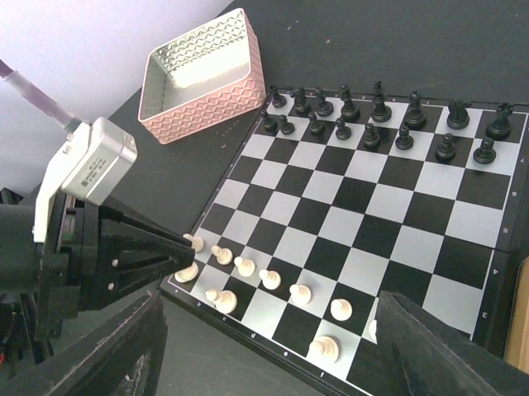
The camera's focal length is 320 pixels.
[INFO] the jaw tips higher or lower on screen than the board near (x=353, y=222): lower
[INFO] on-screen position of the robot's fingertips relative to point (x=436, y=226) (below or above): below
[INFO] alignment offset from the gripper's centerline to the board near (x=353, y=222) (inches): right 3, then down 3
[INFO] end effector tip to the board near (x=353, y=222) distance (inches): 8
